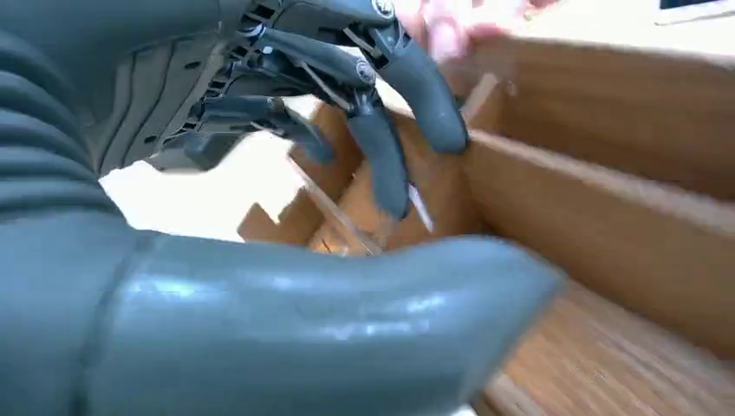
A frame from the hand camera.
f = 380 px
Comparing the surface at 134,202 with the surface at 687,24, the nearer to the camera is the surface at 687,24.
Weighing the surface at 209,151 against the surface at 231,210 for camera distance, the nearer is the surface at 231,210.
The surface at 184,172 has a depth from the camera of 0.557 meters.
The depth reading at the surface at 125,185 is 0.634 meters.
